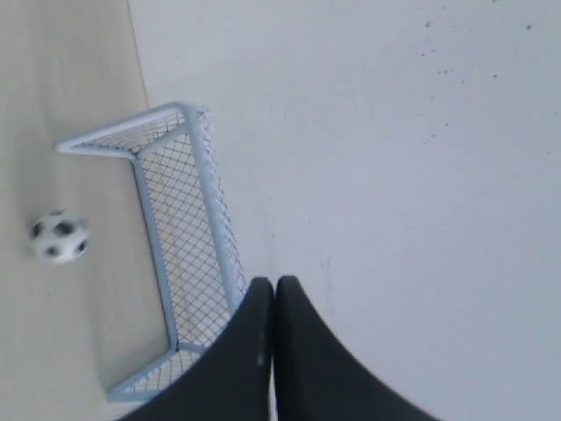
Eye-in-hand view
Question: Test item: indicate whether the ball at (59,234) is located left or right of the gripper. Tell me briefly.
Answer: The ball at (59,234)? left.

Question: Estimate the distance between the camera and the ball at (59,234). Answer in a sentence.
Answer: I'd estimate 31.2 cm.

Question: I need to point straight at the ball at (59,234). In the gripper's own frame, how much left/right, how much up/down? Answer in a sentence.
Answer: In the tool frame, pointing the fingers straight at the ball at (59,234) calls for a shift of 15.5 cm left and 6.5 cm down.

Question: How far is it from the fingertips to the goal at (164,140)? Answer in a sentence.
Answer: The fingertips are 28.0 cm from the goal at (164,140).

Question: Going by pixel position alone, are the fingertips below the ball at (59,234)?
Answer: Yes.

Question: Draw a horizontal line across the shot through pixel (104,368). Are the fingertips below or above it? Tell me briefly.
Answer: In the shot, the fingertips are above pixel (104,368).

